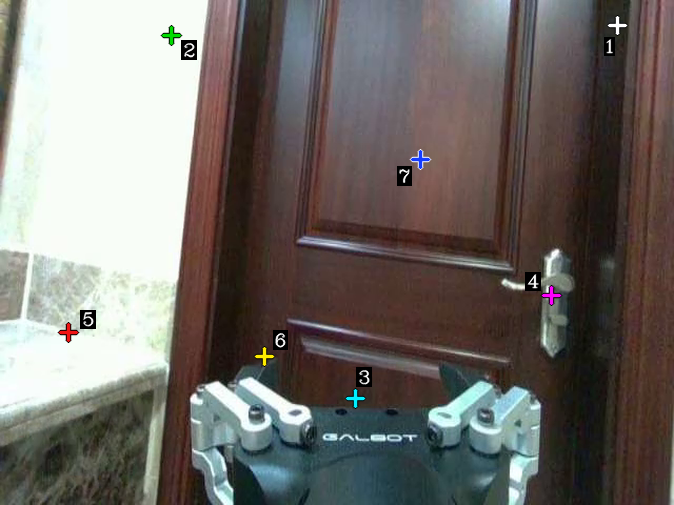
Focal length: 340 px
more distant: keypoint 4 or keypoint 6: keypoint 6
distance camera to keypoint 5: 70.4 cm
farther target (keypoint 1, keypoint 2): keypoint 2
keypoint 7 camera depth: 68.6 cm
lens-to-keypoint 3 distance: 68.1 cm
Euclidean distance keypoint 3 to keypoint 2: 68.1 cm
